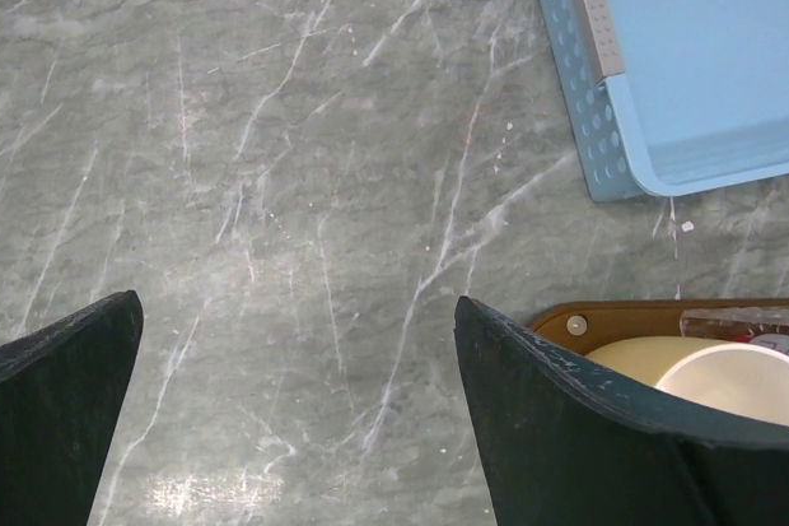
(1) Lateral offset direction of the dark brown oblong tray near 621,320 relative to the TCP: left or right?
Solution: right
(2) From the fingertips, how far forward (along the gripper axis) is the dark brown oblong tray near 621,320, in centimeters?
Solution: roughly 8.5 centimeters
